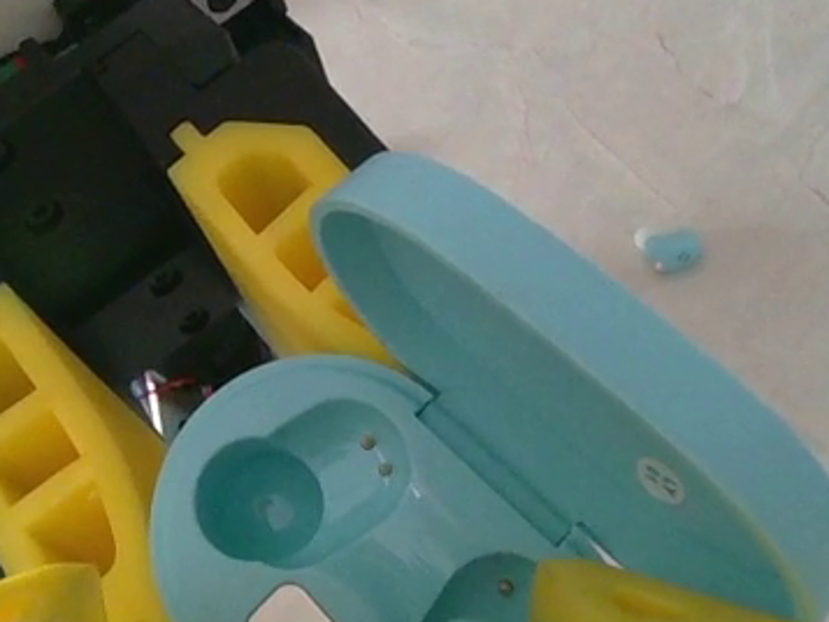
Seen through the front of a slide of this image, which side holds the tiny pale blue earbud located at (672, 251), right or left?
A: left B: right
B: right
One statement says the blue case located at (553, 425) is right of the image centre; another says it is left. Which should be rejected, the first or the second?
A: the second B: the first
A: the second
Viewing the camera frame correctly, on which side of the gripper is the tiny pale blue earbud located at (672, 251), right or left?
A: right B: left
A: right
